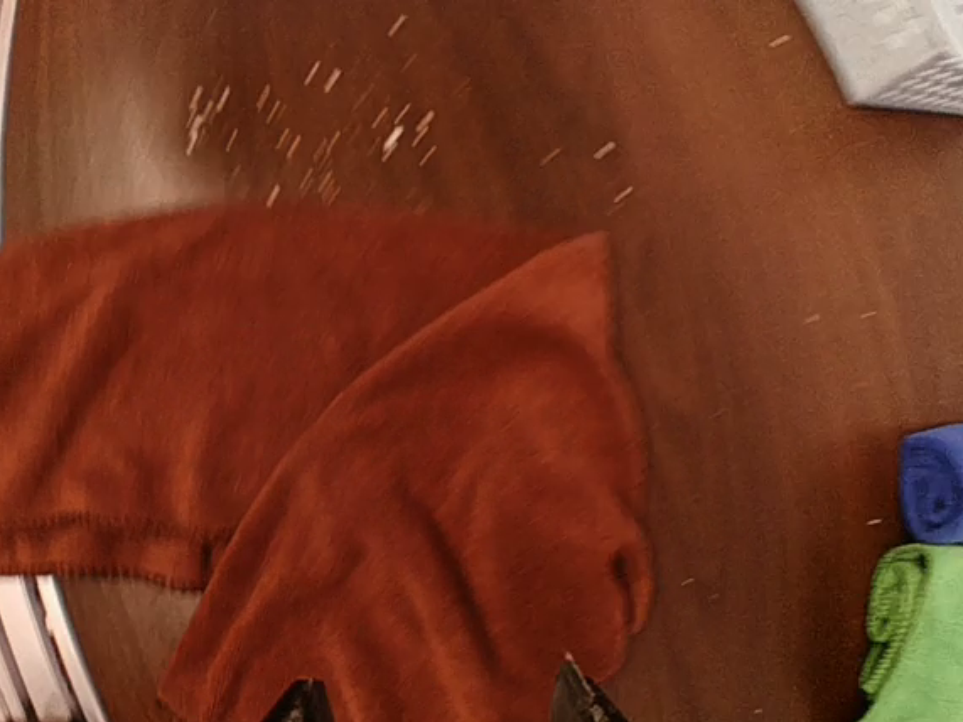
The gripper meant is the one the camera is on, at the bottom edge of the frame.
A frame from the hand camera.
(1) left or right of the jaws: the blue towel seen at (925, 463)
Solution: I'd say right.
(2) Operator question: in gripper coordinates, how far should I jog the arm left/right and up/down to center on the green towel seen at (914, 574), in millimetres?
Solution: The gripper should go 220 millimetres right and 62 millimetres down.
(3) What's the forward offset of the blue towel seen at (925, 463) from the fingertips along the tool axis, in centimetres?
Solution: 11.2 centimetres in the pointing direction.
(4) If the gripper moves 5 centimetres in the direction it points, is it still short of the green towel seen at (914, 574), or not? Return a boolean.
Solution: True
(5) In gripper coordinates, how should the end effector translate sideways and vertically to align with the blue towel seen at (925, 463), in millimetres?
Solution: To line the gripper up with the blue towel seen at (925, 463) in its own frame, it should move 233 millimetres right and 21 millimetres down.
